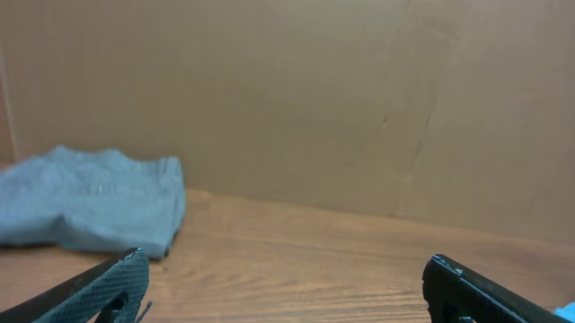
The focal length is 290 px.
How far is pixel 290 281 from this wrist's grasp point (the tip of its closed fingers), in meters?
0.344

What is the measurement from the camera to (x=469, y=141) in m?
0.646

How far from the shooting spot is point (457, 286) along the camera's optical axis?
7.8 centimetres

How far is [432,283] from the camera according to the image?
0.091 metres

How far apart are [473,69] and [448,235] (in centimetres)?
36.2

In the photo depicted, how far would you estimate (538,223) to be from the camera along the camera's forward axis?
2.474 ft

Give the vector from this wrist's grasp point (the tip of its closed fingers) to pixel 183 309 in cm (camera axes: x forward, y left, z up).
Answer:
(23.5, 11.9, -13.5)

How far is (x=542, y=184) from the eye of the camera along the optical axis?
27.97 inches

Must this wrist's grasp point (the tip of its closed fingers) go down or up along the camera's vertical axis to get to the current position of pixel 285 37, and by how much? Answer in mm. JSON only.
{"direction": "up", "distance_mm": 261}

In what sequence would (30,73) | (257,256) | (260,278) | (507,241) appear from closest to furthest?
1. (260,278)
2. (257,256)
3. (30,73)
4. (507,241)

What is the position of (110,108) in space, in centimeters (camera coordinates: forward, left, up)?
(54.4, 33.6, 10.2)

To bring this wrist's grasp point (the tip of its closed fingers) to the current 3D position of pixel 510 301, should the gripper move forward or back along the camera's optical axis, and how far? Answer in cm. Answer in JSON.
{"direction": "back", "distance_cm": 3.2}

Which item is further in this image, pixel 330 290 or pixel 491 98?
pixel 491 98

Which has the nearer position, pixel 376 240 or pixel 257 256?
pixel 257 256

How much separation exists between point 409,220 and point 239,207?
1.325ft

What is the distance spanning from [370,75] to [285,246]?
1.186 feet

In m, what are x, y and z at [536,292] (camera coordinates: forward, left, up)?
(0.506, -0.434, -0.229)

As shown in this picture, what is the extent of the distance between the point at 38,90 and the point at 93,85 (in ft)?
0.322

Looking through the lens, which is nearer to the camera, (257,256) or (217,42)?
(257,256)

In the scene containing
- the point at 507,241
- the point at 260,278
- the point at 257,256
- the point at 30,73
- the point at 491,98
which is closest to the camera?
the point at 260,278

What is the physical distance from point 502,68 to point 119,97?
759 millimetres

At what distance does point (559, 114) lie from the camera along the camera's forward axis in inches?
25.47

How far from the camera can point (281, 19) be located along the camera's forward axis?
516mm

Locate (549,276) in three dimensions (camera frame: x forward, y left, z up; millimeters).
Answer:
(565, -509, -224)

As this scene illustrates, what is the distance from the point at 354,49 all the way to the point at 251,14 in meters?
0.199

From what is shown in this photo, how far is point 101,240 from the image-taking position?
0.371m

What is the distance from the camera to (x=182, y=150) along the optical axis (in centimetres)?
58.7
